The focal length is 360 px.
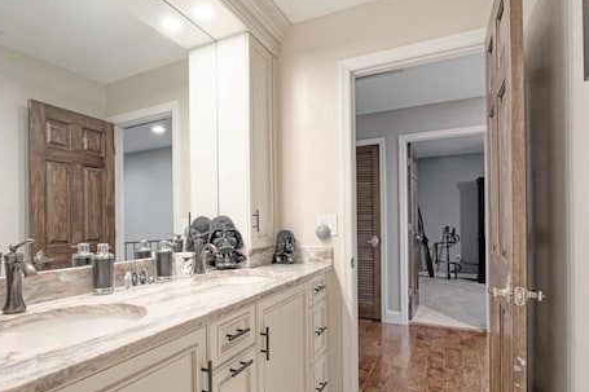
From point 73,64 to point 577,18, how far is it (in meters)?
1.72

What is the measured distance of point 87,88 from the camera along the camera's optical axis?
1.47 meters

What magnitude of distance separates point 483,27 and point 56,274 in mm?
2369

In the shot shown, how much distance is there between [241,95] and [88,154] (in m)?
1.03

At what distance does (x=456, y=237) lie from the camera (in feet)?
26.2

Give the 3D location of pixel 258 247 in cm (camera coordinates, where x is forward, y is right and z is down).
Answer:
(223, -24, 33)

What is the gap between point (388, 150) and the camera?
4373 mm

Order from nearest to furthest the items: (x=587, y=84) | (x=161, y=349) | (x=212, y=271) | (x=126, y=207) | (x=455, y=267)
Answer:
(x=161, y=349) < (x=587, y=84) < (x=126, y=207) < (x=212, y=271) < (x=455, y=267)

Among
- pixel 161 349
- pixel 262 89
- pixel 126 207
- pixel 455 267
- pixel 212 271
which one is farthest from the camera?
pixel 455 267

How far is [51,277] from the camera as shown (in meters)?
1.18

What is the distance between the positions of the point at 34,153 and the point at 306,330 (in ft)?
4.75

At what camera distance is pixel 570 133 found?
1264 millimetres

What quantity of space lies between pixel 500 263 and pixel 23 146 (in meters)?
1.85

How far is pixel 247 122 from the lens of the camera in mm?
2200

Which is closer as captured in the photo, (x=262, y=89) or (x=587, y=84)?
(x=587, y=84)

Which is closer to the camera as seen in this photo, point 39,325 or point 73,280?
point 39,325

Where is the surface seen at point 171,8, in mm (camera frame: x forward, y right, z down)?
(1904, -653, -978)

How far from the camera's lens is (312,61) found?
97.6 inches

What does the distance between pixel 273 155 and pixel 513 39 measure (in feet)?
4.83

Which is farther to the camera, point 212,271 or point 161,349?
point 212,271

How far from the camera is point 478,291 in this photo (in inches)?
244

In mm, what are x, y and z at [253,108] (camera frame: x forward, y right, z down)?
(2253, -267, -535)

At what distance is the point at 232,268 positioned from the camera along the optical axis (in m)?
2.07
